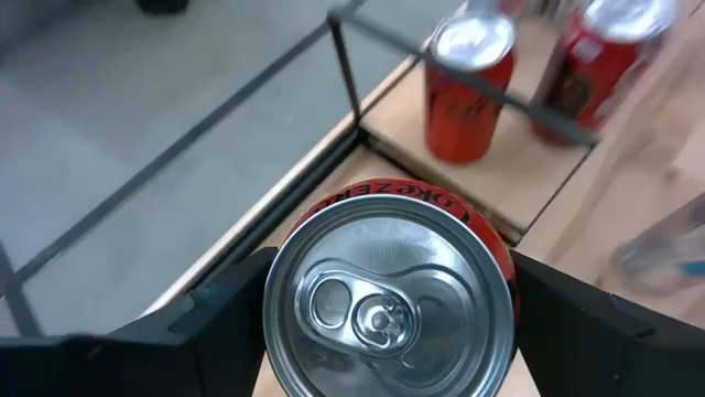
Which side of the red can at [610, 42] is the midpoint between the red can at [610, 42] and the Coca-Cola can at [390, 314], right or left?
left
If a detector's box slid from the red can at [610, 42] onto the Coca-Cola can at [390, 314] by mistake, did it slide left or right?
left
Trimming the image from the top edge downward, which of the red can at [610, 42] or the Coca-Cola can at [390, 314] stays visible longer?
the Coca-Cola can
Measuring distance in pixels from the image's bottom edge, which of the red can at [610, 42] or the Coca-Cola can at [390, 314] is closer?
the Coca-Cola can
